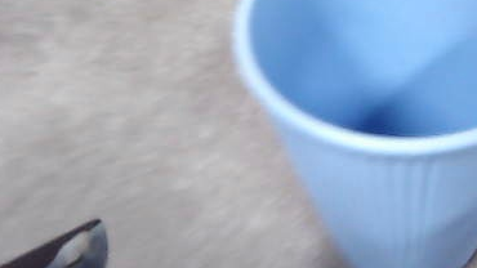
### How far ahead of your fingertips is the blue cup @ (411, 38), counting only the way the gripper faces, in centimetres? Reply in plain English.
7.1 cm.

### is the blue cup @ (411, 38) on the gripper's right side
yes

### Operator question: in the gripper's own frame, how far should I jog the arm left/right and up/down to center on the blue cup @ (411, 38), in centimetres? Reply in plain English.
It's 3.3 cm to the right and 3.0 cm up.

